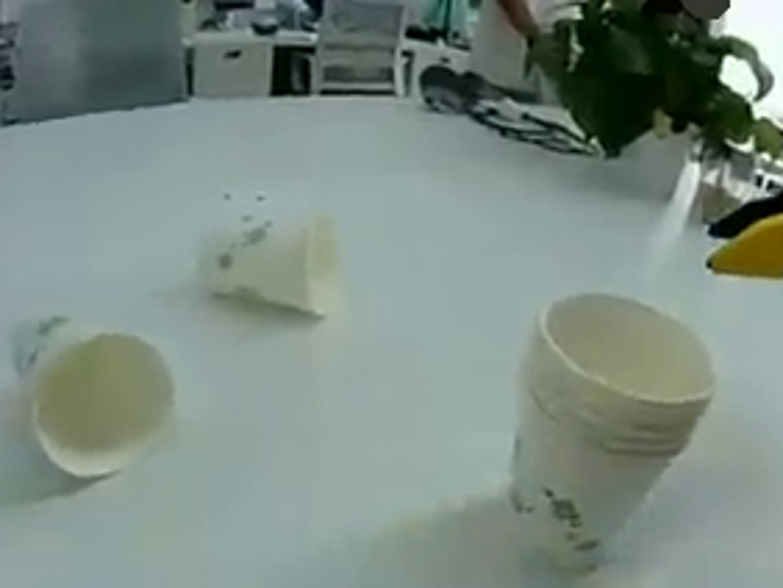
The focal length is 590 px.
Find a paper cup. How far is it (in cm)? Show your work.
Pixel: (265, 262)
Edge pixels: (268, 302), (275, 219)
Apparent size = sqrt((275 - 268)^2 + (302 - 219)^2) = 83 px
Real size: about 5.6 cm
Distance from the camera = focal length * real size / apparent size = 590 * 5.6 / 83 = 39.8 cm
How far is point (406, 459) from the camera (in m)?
0.301
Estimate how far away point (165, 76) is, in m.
1.321
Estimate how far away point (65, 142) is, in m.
0.715
